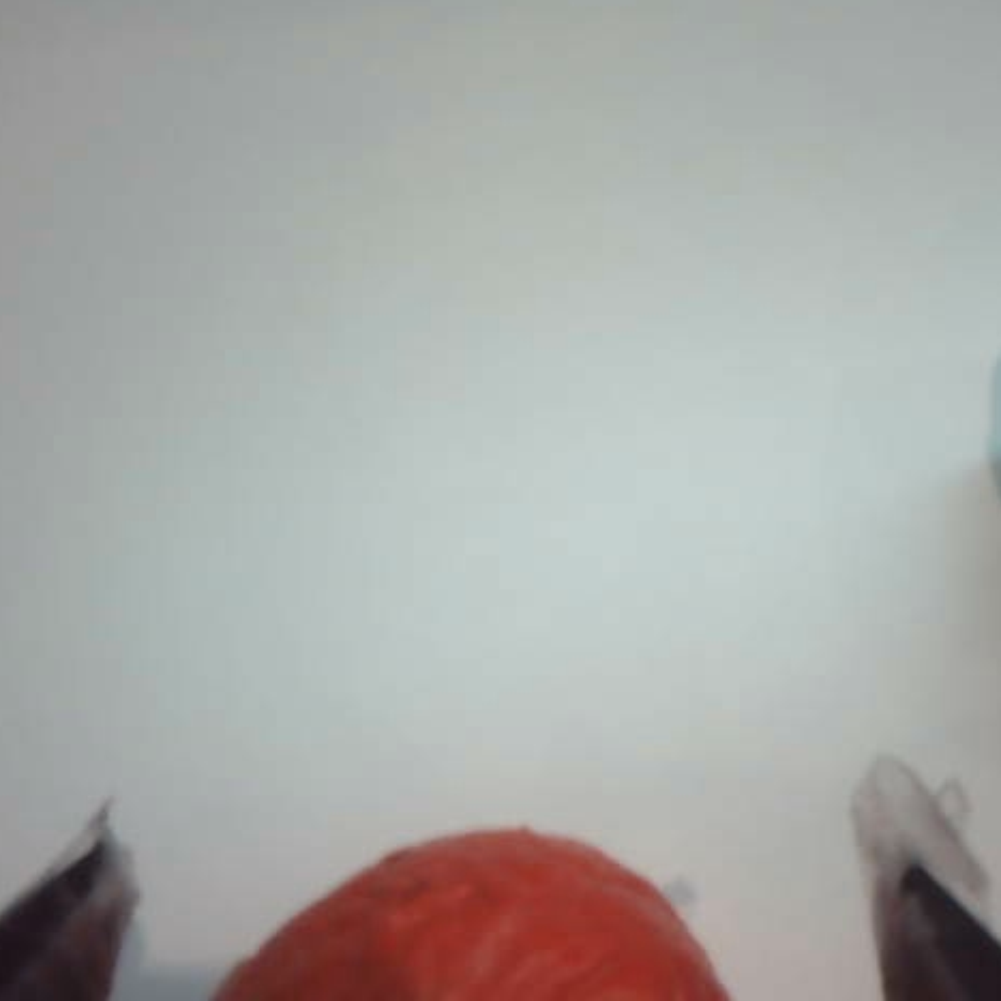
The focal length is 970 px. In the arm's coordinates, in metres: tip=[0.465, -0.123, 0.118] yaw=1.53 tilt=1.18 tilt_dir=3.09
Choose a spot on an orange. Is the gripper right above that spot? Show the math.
Orange: pixel (485, 924)
Spot straight below the gripper: (493, 927)
Error right in the picture ≈ -0.001 m
Error up in the picture ≈ 0.001 m
Picture right, in the arm's axes = (cos(yaw), sin(yaw)) = (cos(1.53), sin(1.53)) = (0.041, 0.999)
Picture up, in the arm's axes = (-sin(yaw), cos(yaw)) = (-0.999, 0.041)
Move = error right × picture right + error up × picture up = -0.001 × (0.041, 0.999) + 0.001 × (-0.999, 0.041) = (-0.001, -0.001) m
Target = tip + move = (0.465, -0.123) + (-0.001, -0.001) = (0.464, -0.124) m
Distance to move = √((-0.001)² + (-0.001)²) = 0.001 m
Lined up (within 0.02 m)? 0.001 < 0.02, so yes
